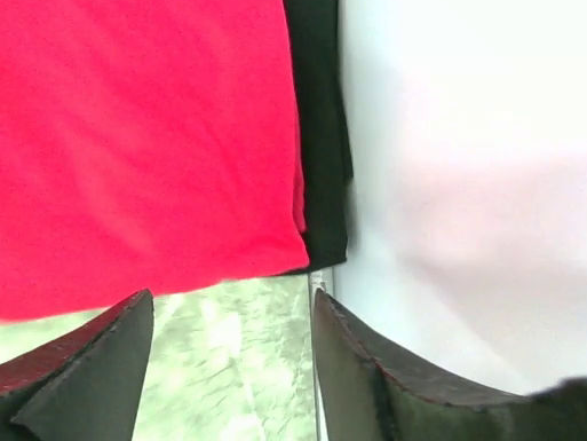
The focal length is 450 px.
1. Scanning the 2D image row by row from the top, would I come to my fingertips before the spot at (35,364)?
yes
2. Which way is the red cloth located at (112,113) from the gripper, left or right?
left
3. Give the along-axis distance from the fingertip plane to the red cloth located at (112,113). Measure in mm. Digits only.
159
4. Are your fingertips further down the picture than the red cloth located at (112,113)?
yes
